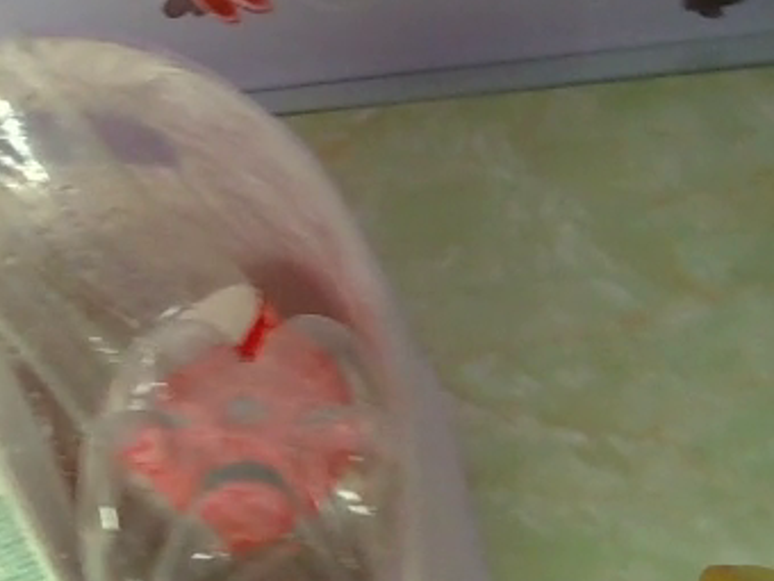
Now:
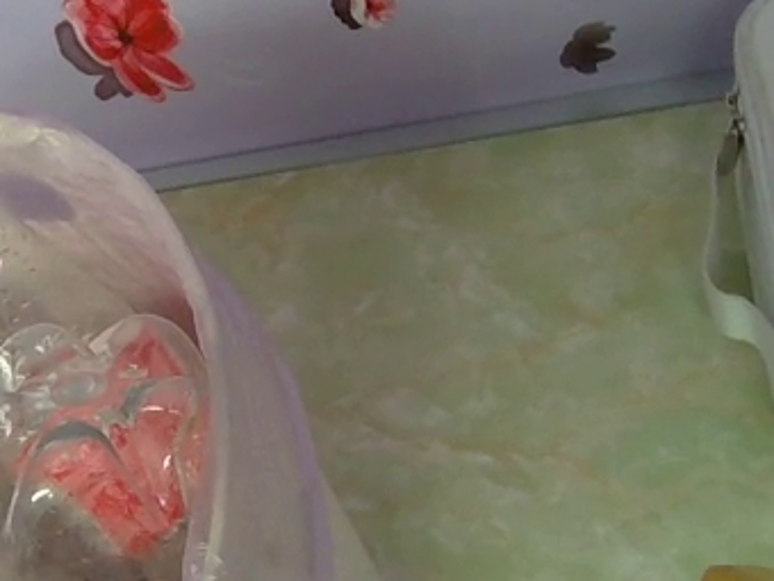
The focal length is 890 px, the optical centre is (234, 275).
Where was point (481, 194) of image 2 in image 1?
[584, 146]
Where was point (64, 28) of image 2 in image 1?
out of view
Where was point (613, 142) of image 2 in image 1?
[737, 97]
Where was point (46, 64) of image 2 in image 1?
out of view
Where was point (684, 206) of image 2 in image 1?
out of view
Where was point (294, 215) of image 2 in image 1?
[374, 156]
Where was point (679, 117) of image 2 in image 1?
out of view
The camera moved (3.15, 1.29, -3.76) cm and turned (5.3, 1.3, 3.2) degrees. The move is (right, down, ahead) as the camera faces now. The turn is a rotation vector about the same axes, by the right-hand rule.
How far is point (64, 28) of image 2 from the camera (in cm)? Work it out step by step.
In image 1: out of view, so can't triangulate
Depth by eye ≈ 58.4 cm
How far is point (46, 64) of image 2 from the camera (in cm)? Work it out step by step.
In image 1: out of view, so can't triangulate
Depth by eye ≈ 61.1 cm
